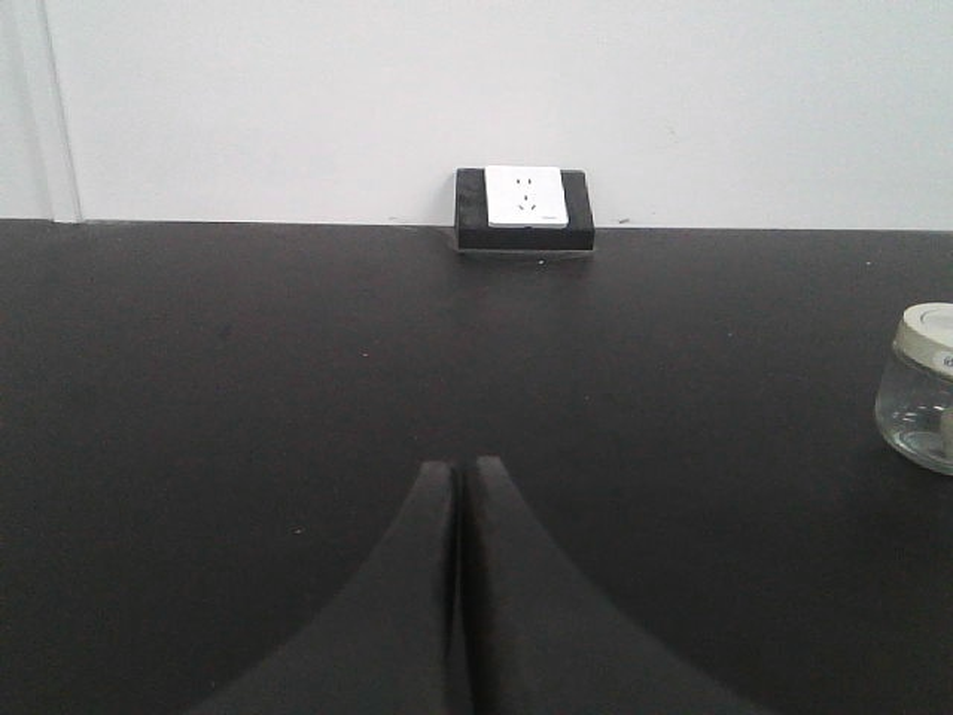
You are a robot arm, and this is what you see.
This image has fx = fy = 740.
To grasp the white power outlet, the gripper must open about 85 mm.
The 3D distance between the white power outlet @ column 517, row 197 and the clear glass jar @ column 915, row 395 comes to 466 mm.
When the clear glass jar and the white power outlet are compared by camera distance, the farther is the white power outlet.
